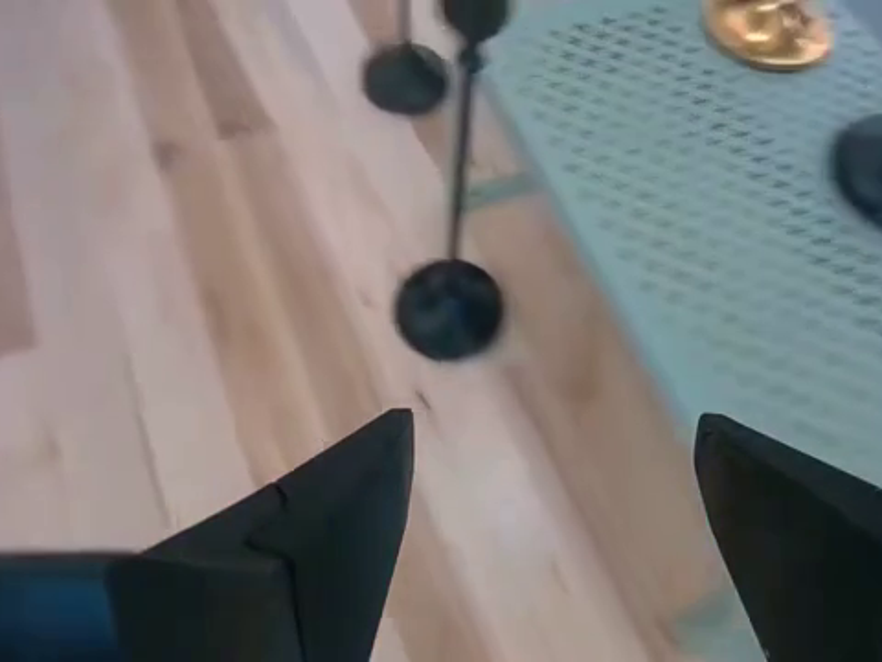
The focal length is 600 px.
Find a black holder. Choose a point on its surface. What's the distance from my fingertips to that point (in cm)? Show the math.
Where the fingertips would meet: pixel (557, 436), depth ≈ 10.9 cm
Black holder: pixel (403, 81), depth ≈ 43.7 cm
Ahead = object depth - fingertip depth = 43.7 - 10.9 = 32.8 cm
Right of the fingertips ≈ -8.1 cm
Down from the fingertips ≈ -20.3 cm
Total distance = √(ahead² + right² + down²) = √(32.8² + (-8.1)² + (-20.3)²) = 39.4 cm
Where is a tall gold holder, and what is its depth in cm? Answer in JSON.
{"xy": [770, 34], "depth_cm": 29.8}
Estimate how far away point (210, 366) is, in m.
0.341
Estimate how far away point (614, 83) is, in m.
0.283
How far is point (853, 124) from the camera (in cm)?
27.8
